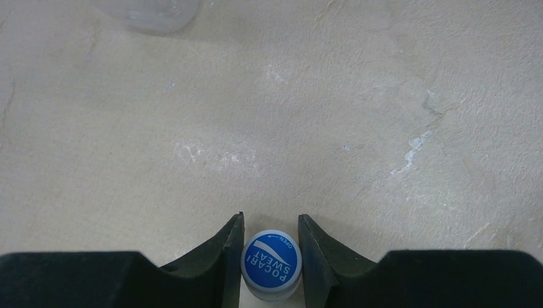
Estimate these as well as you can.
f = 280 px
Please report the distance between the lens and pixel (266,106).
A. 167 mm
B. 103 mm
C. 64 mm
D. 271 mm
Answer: A. 167 mm
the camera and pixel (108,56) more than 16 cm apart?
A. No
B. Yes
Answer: B. Yes
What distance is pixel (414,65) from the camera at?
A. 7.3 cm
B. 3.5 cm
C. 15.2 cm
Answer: C. 15.2 cm
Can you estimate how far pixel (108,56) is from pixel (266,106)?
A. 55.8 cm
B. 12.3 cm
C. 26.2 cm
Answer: B. 12.3 cm
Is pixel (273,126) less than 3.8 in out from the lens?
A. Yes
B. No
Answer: B. No
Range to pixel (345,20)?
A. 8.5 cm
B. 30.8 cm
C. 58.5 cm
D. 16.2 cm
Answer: D. 16.2 cm
